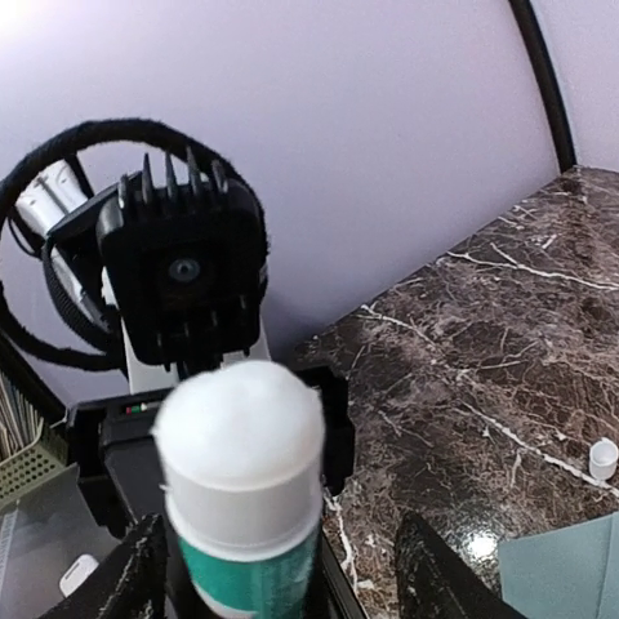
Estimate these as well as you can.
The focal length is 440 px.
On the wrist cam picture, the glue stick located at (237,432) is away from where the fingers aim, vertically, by 2.1 in up.
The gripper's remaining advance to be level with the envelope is 2.3 in.
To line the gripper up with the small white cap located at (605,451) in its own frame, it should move 9.8 in right and 4.9 in down.
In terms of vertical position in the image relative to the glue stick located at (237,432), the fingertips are further down.
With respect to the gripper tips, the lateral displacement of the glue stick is 0.2 in left.
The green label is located 1.4 in from the end effector's fingertips.
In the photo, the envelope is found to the right of the gripper.
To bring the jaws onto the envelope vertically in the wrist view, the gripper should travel 6.7 in down.
